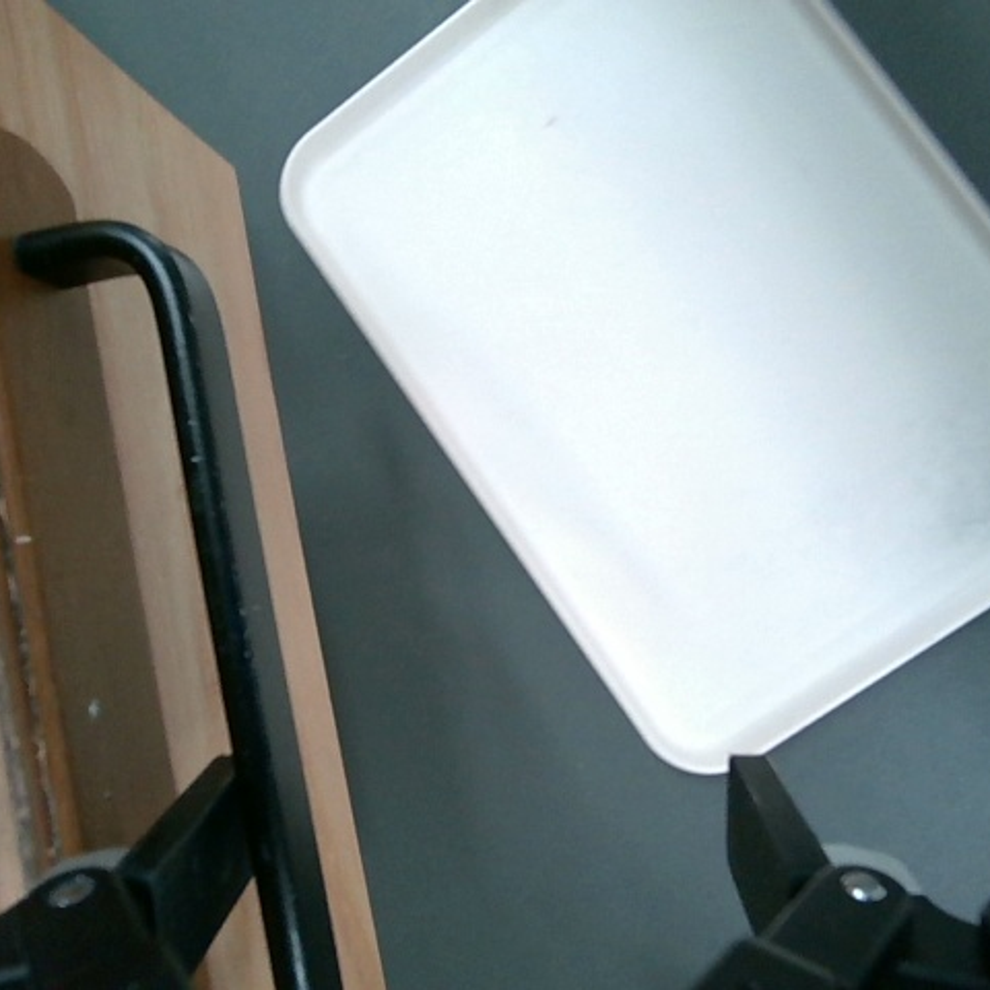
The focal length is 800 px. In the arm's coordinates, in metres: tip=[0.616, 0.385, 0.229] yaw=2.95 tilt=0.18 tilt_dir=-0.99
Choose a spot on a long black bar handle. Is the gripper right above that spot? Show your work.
Long black bar handle: at (219, 599)
Going straight down, the gripper lands at: (581, 602)
Error right in the picture ≈ -0.040 m
Error up in the picture ≈ 0.037 m
Picture right, in the arm's axes = (cos(yaw), sin(yaw)) = (cos(2.95), sin(2.95)) = (-0.982, 0.190)
Picture up, in the arm's axes = (-sin(yaw), cos(yaw)) = (-0.190, -0.982)
Move = error right × picture right + error up × picture up = -0.040 × (-0.982, 0.190) + 0.037 × (-0.190, -0.982) = (0.032, -0.044) m
Goal = tip + move = (0.616, 0.385) + (0.032, -0.044) = (0.648, 0.341) m
Distance to move = √(0.032² + (-0.044)²) = 0.054 m
Lined up (within 0.02 m)? 0.054 ≥ 0.02, so no
